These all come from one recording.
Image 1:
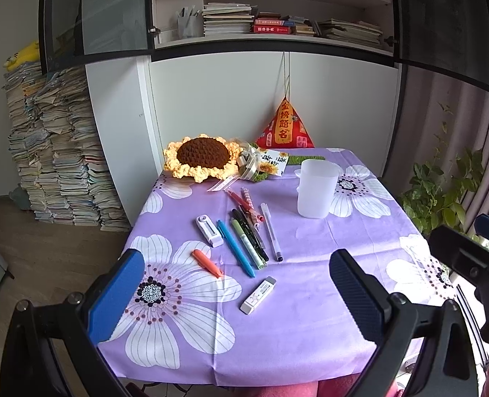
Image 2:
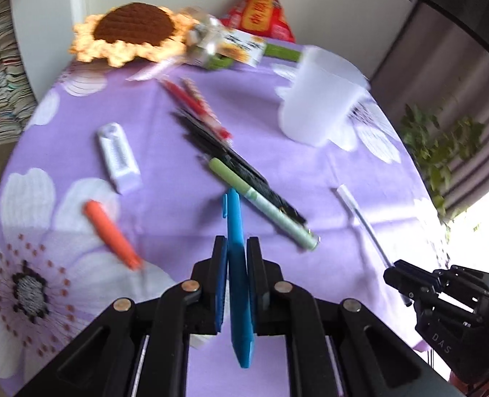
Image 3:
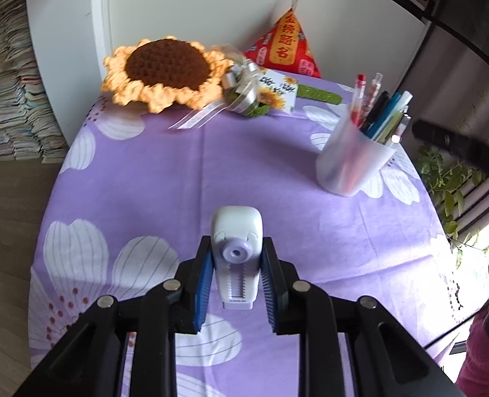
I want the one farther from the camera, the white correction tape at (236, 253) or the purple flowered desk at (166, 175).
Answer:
The purple flowered desk.
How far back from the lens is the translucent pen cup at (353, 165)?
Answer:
21.9 centimeters.
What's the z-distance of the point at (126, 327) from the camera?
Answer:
6.4 centimeters.
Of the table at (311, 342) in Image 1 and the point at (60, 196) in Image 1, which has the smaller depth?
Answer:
The table at (311, 342) in Image 1.
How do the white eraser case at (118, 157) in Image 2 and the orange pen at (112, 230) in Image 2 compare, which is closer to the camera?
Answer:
The orange pen.
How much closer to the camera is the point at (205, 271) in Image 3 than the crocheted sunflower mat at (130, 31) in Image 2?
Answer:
11.3 centimeters.
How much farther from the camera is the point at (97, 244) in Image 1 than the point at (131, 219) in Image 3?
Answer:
83.6 centimeters.
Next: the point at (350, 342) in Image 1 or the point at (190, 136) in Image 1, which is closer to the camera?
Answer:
The point at (350, 342) in Image 1.
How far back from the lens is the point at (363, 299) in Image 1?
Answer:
7.4 centimeters.
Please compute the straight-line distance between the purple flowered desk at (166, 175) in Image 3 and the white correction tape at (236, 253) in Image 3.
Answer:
16.1 centimeters.
